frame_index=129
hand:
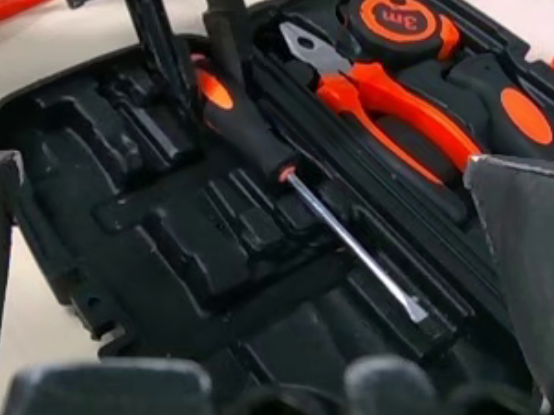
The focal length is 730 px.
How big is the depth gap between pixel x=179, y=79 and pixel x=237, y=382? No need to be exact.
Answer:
Seen from the camera, pixel x=179, y=79 lies further off than pixel x=237, y=382 by about 6 cm.
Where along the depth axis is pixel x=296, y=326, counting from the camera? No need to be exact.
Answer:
Pixel x=296, y=326 has a depth from the camera of 29 cm.
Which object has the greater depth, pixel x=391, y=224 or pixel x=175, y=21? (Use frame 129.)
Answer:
Looking at pixel x=391, y=224 and pixel x=175, y=21, the one further back is pixel x=175, y=21.
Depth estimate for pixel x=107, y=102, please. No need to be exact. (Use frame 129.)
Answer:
Pixel x=107, y=102 lies at roughly 34 cm from the camera.
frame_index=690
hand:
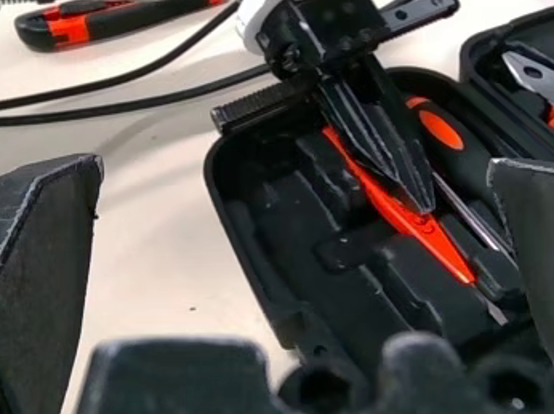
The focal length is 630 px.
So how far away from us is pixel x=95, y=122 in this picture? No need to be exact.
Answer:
The photo places pixel x=95, y=122 at a depth of 35 cm.
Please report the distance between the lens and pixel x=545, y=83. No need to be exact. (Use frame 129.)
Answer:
Looking through the camera, pixel x=545, y=83 is about 38 cm away.
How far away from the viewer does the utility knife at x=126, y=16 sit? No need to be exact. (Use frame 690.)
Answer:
Along the camera's viewing axis, the utility knife at x=126, y=16 is 40 cm out.
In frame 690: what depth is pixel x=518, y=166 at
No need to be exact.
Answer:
The camera's distance to pixel x=518, y=166 comes out to 9 cm.
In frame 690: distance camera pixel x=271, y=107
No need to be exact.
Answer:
The photo places pixel x=271, y=107 at a depth of 29 cm.
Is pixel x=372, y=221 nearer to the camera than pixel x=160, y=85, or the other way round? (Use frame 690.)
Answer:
Of pixel x=372, y=221 and pixel x=160, y=85, the one nearer the lens is pixel x=372, y=221.
